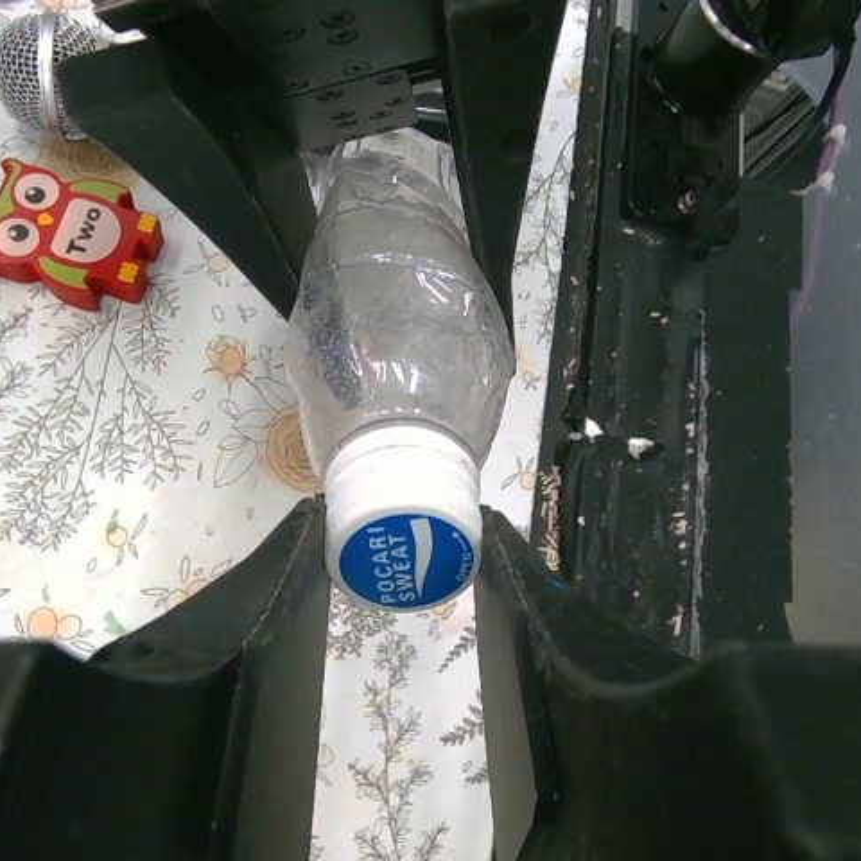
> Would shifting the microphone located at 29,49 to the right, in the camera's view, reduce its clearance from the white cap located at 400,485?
Yes
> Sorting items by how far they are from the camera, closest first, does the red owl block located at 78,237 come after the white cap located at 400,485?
Yes
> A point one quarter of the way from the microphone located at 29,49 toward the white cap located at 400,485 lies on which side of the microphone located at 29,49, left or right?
Right
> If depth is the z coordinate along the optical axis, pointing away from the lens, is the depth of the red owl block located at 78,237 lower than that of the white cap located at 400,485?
No
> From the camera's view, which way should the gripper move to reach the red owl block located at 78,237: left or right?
Left
